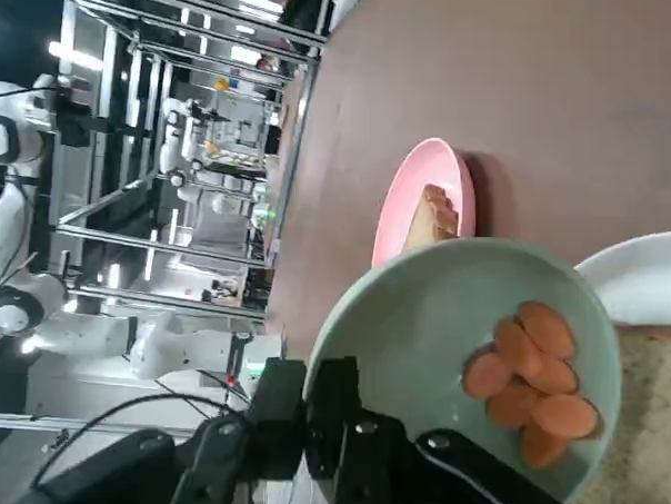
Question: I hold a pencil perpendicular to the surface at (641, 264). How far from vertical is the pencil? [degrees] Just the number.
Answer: 47

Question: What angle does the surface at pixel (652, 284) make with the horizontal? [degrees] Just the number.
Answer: 19

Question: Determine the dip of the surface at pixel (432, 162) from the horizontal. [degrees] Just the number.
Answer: 33

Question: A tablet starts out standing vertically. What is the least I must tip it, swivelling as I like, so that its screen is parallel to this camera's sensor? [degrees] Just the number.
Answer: 13

